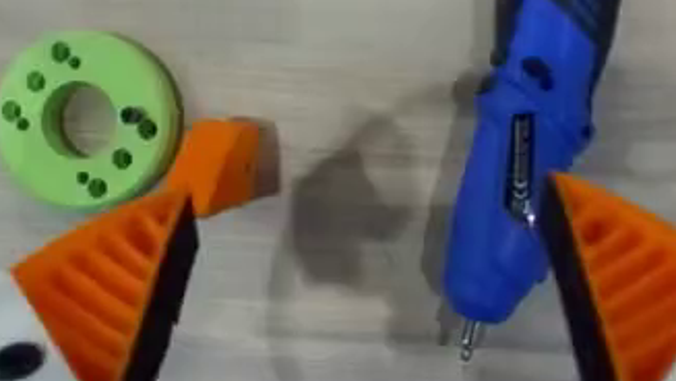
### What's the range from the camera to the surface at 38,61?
14.6 in

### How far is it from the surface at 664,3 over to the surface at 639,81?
1.6 in

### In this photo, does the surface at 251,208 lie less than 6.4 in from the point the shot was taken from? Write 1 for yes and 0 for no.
0

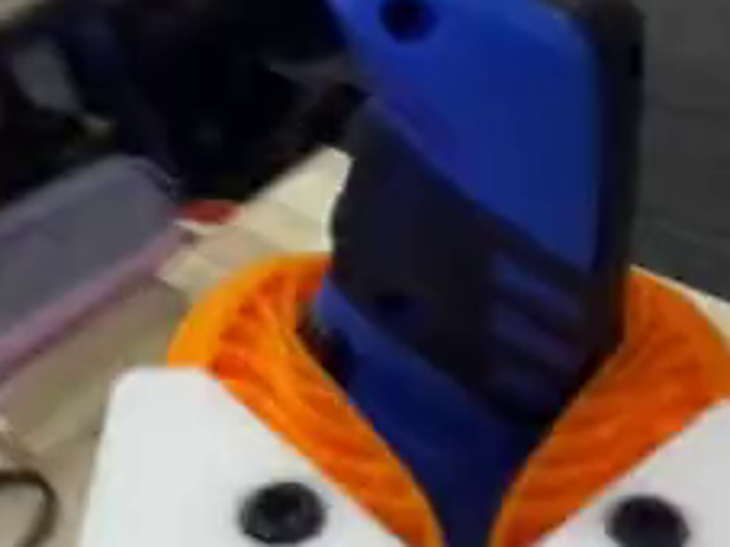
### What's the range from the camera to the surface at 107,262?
39.0 in

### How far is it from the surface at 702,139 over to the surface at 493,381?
100.8 in

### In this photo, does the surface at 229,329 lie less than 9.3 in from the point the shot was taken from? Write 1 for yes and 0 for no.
1

